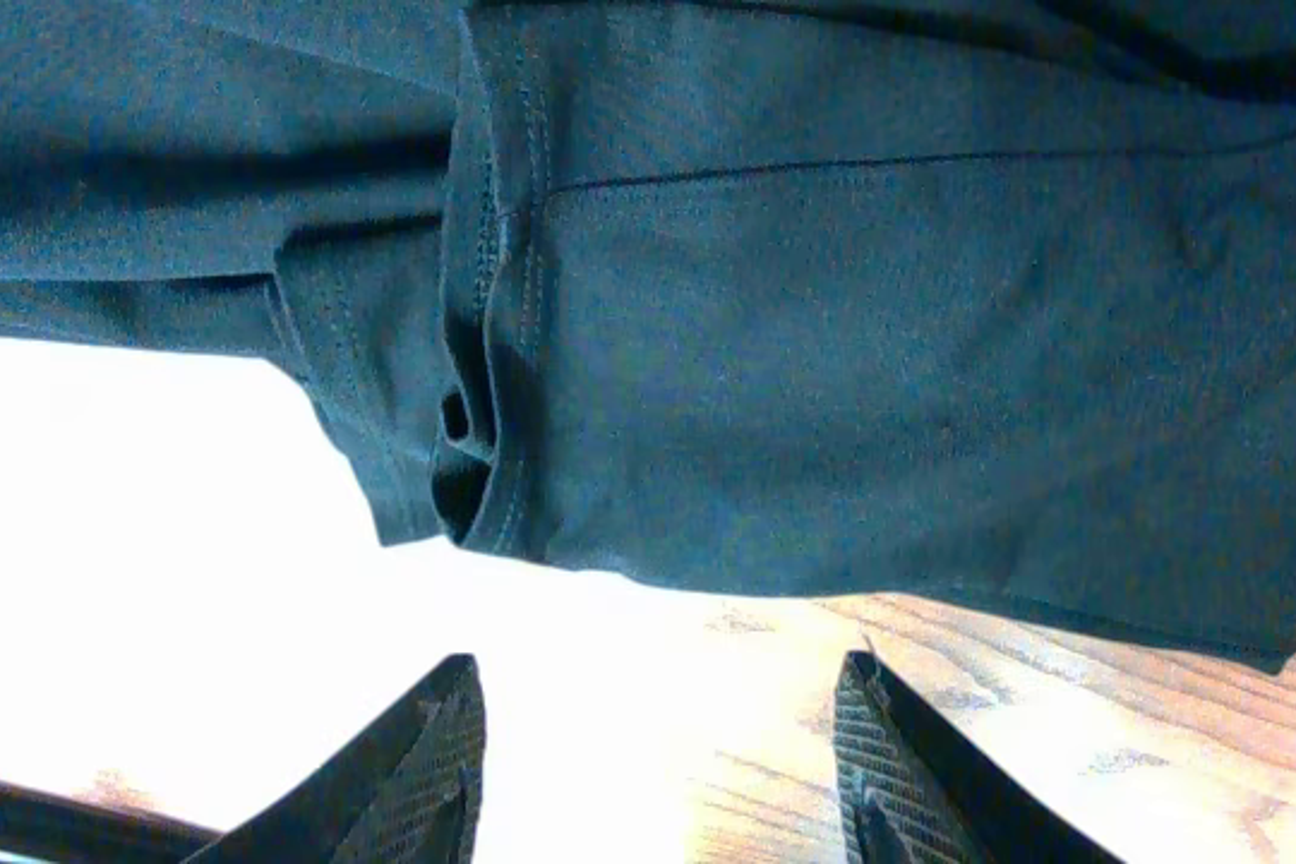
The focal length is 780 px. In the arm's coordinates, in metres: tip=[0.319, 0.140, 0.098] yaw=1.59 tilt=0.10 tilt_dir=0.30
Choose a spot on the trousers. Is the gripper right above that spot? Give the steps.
Trousers: pixel (795, 298)
Going straight down, the gripper lands at: (648, 382)
Error right in the picture ≈ 0.031 m
Error up in the picture ≈ 0.019 m
Picture right, in the arm's axes = (cos(yaw), sin(yaw)) = (cos(1.59), sin(1.59)) = (-0.019, 1.000)
Picture up, in the arm's axes = (-sin(yaw), cos(yaw)) = (-1.000, -0.019)
Move = error right * picture right + error up * picture up = 0.031 * (-0.019, 1.000) + 0.019 * (-1.000, -0.019) = (-0.020, 0.031) m
New position = tip + move = (0.319, 0.140) + (-0.020, 0.031) = (0.299, 0.171) m
Distance to move = sqrt((-0.020)^2 + 0.031^2) = 0.037 m
Lined up (within 0.02 m)? 0.037 >= 0.02, so no
